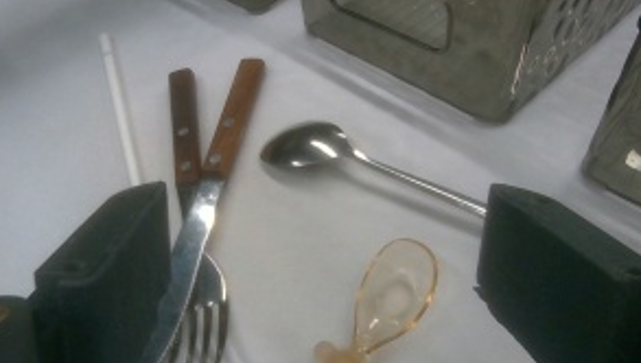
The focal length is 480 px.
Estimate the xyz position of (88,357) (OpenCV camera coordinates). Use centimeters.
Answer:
(-3.3, 2.5, 6.5)

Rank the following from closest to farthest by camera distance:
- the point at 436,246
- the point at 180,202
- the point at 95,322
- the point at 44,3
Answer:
the point at 95,322 < the point at 436,246 < the point at 180,202 < the point at 44,3

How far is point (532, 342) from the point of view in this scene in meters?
0.088

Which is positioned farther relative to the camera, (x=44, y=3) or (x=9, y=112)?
(x=44, y=3)

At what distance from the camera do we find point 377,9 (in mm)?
276

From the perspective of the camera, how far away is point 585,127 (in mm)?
245

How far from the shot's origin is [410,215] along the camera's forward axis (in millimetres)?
221

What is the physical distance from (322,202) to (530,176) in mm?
97

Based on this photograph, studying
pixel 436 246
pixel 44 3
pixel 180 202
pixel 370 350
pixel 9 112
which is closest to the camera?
pixel 370 350

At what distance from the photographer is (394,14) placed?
271 millimetres

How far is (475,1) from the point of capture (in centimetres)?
20.8

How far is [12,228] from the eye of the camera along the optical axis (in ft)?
0.779

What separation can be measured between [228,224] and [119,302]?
0.511ft

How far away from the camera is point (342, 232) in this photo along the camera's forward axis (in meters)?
0.217

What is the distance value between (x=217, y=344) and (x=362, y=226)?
3.19 inches

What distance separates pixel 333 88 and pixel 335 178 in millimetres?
70

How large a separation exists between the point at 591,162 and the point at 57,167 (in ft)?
0.900

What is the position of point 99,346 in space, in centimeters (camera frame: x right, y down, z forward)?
(-3.1, 2.4, 6.5)

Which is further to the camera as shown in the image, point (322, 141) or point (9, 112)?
point (9, 112)

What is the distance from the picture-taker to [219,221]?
228 millimetres

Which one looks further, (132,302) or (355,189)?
(355,189)

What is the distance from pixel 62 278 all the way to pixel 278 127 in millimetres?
208

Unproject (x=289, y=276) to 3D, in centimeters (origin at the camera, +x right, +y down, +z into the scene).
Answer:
(-1.4, 4.1, 20.5)
